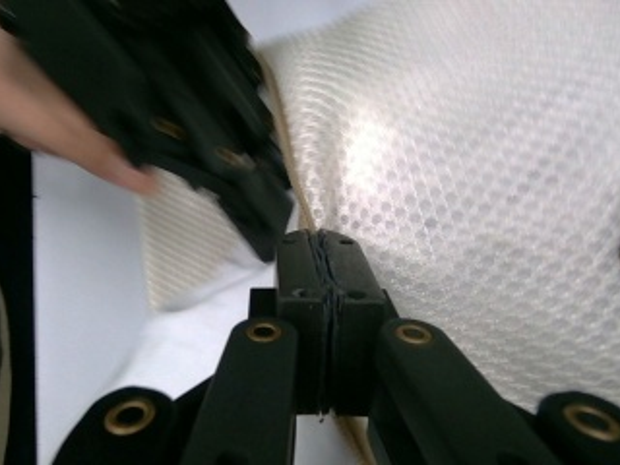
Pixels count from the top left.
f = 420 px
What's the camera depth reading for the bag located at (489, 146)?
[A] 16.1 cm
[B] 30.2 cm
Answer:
A
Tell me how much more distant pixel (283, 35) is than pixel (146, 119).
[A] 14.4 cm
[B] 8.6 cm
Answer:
A
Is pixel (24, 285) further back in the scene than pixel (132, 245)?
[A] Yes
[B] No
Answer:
A
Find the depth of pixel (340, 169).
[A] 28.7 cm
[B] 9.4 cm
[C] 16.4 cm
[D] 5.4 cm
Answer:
C
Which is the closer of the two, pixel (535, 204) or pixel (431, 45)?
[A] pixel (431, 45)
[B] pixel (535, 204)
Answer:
B
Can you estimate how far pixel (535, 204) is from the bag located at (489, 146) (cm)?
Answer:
2.7 cm
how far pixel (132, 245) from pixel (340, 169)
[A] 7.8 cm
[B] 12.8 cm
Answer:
B
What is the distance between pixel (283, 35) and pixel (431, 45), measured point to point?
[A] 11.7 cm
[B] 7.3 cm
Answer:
A
